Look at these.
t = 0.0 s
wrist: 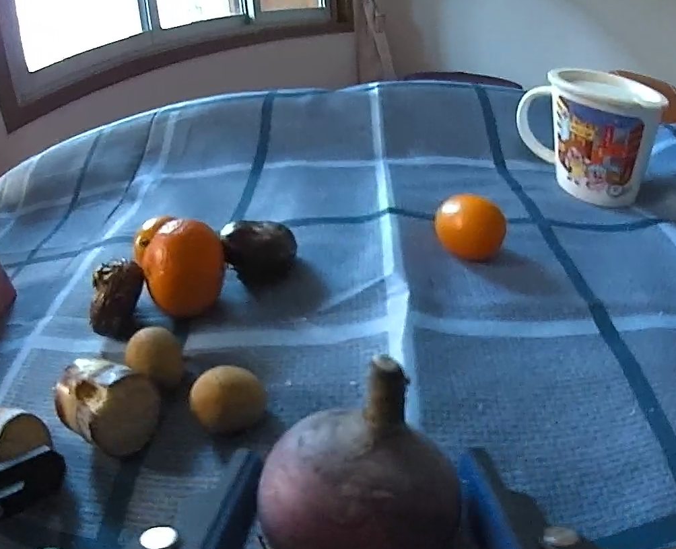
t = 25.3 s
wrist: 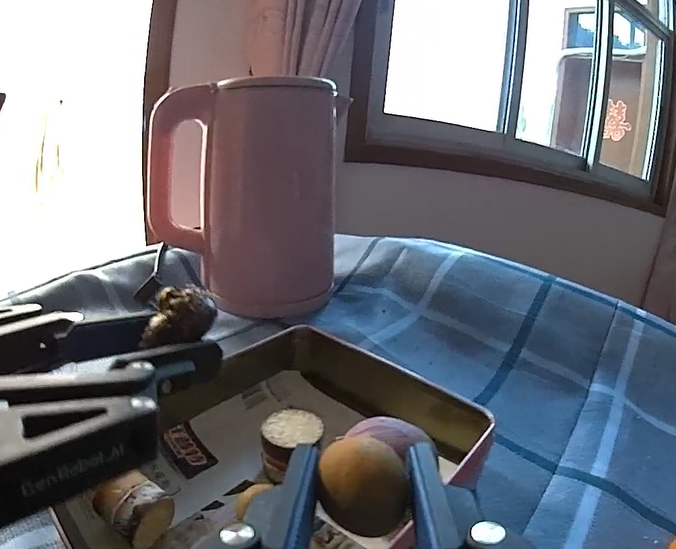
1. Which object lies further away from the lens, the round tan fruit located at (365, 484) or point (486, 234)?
Point (486, 234).
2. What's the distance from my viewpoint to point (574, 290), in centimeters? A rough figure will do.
37 cm.
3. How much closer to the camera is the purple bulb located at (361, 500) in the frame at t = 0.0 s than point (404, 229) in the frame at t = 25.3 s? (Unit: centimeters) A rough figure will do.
122 cm.
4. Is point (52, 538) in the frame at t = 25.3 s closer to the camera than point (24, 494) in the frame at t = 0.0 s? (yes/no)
No.
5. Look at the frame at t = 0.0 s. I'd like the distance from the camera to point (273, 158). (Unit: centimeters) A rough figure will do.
36 cm.
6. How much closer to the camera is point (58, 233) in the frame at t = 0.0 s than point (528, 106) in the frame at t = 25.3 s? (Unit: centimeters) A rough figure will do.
109 cm.
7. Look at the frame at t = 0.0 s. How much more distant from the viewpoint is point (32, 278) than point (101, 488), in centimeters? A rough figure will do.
14 cm.
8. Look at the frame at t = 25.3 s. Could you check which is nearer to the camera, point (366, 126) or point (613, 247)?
Point (366, 126).
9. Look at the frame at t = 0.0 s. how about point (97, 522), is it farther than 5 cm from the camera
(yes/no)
Yes.
